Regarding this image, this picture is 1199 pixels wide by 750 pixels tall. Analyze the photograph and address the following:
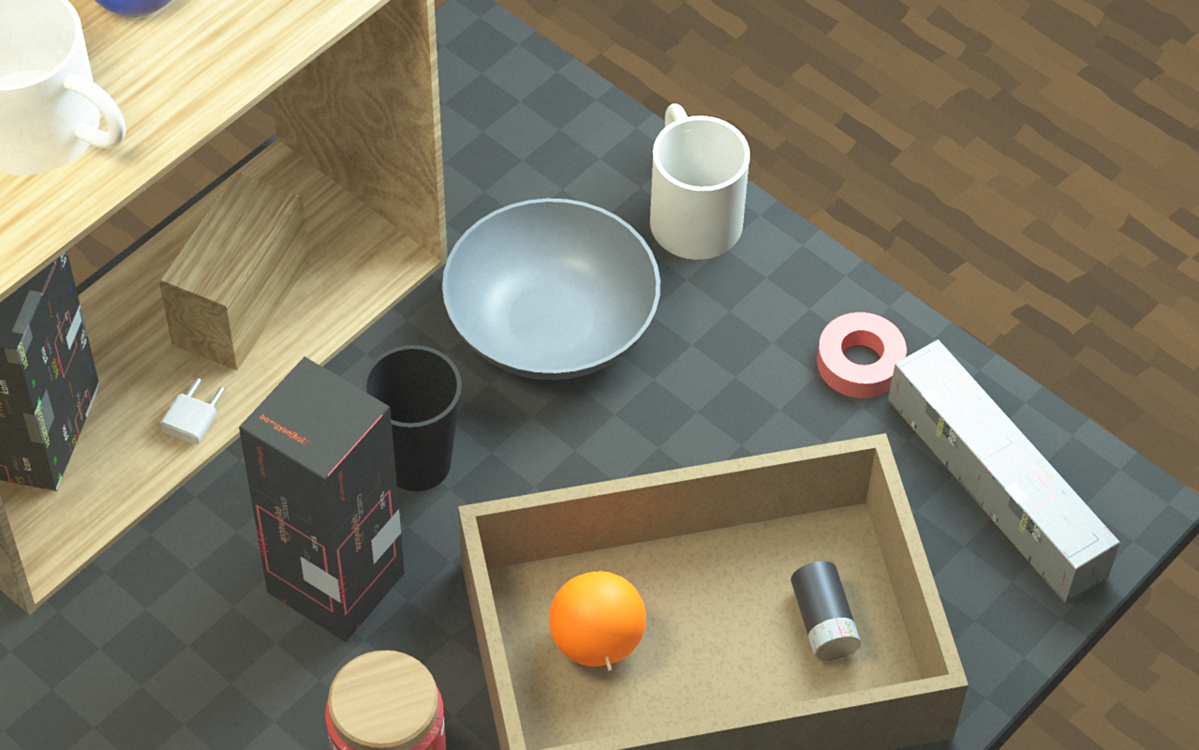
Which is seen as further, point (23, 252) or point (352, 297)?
point (352, 297)

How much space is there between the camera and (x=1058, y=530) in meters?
1.832

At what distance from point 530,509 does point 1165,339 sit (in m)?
1.226

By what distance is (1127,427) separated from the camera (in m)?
2.774

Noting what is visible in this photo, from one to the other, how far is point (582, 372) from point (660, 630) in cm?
20.1

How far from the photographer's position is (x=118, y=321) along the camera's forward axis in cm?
197.2

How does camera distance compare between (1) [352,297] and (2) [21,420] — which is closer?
(2) [21,420]

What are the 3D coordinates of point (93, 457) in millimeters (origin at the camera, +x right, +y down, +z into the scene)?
(-361, 59, 1903)

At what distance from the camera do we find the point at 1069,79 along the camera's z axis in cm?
304.7

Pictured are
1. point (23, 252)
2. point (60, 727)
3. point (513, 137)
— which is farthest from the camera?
point (513, 137)

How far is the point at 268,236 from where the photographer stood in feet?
6.296

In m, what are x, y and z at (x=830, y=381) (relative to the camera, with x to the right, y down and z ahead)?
(0.169, 0.004, 1.950)

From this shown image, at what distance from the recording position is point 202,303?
1.893 meters

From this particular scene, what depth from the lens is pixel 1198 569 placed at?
2.676 meters

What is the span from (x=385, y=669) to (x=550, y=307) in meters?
0.383

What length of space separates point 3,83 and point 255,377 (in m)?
0.347

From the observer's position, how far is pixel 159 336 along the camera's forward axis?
1.965 metres
